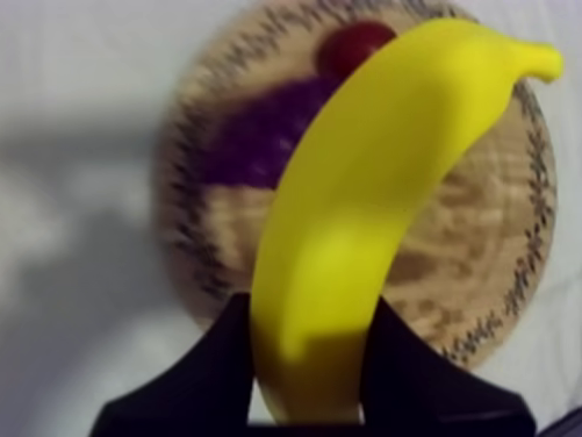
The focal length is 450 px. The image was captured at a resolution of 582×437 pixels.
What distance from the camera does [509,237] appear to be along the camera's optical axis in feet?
1.14

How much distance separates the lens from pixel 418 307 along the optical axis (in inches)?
13.37

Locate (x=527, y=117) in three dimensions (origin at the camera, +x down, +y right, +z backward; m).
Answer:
(-0.087, 0.203, -0.341)

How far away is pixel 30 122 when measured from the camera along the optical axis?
283 millimetres

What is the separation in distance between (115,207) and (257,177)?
10.8cm

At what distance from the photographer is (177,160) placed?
0.955 ft

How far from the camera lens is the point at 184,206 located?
0.971 feet

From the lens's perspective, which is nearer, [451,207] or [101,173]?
[101,173]

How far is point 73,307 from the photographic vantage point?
0.30m

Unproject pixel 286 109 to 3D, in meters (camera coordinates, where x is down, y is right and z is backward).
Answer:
(-0.064, -0.003, -0.261)

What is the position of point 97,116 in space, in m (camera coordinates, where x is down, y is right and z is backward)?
(-0.072, -0.137, -0.291)

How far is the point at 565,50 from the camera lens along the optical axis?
35.4 cm

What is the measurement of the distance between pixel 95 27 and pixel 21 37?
6.2cm

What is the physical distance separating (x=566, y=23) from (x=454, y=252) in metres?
0.26

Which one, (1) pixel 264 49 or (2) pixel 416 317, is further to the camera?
(2) pixel 416 317

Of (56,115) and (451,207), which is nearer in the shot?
(56,115)

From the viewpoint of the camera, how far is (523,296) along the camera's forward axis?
0.35 m

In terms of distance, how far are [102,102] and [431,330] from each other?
0.996 feet

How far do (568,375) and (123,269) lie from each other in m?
0.43

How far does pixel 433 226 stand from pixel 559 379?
9.00 inches

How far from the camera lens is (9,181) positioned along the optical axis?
11.17 inches
